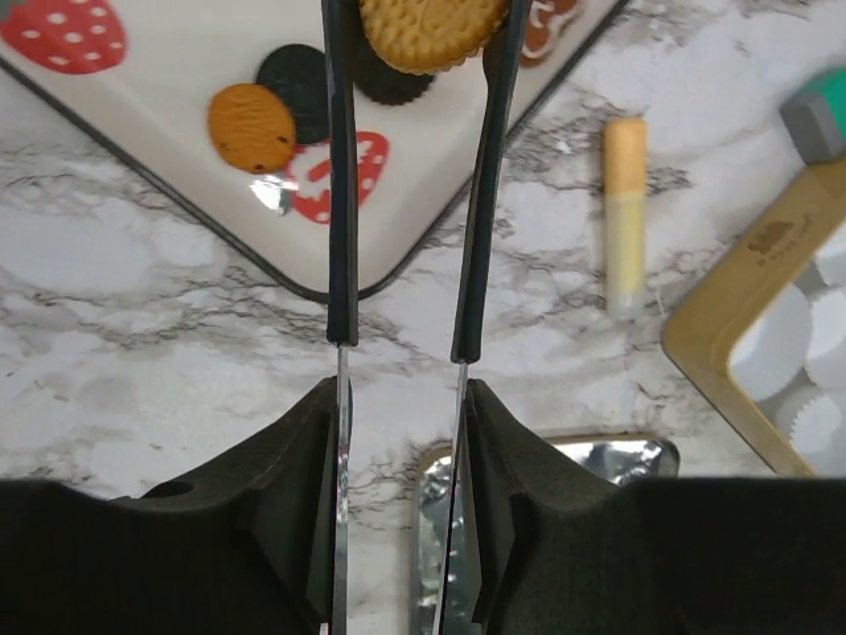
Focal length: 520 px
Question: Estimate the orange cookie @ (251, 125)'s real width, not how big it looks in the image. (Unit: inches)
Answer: 1.7 in

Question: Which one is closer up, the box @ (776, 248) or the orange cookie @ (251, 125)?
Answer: the orange cookie

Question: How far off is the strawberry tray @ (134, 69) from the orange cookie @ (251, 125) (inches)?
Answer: 2.4 in

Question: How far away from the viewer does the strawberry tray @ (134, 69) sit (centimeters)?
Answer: 24.3 cm

